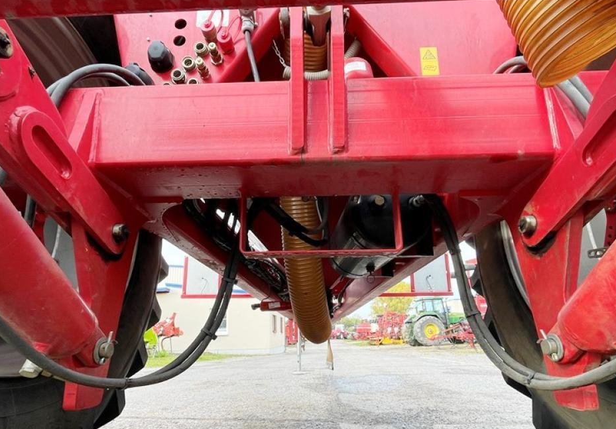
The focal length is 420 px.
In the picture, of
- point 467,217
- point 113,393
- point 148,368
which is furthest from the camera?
point 148,368

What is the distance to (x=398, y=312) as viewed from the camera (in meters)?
25.9

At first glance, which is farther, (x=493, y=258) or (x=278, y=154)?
(x=493, y=258)

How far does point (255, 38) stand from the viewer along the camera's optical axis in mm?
1215

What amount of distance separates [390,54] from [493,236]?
65 centimetres

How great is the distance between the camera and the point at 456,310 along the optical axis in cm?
2522

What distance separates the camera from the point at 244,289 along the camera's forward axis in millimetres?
2378

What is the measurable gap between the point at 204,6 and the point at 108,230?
590 mm

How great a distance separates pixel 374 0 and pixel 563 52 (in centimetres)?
31

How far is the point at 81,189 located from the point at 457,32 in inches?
40.8

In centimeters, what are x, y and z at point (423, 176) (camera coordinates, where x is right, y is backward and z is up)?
(24, -87, 8)

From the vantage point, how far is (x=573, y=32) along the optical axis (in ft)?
1.86

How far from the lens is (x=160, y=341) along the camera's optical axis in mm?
13548

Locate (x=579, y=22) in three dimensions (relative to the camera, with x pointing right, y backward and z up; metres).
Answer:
(0.37, -0.56, 0.26)

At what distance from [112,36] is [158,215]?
31.0 inches

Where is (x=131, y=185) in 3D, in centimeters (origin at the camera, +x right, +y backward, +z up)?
(-38, -94, 6)

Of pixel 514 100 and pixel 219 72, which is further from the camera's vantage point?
pixel 219 72

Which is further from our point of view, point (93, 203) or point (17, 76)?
point (93, 203)

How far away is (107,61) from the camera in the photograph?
1.58 m

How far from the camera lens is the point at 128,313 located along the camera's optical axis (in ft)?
4.21

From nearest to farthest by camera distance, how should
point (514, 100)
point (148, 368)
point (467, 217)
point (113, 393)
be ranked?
point (514, 100), point (467, 217), point (113, 393), point (148, 368)

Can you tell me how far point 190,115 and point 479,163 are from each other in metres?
0.58

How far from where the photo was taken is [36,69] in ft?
4.07
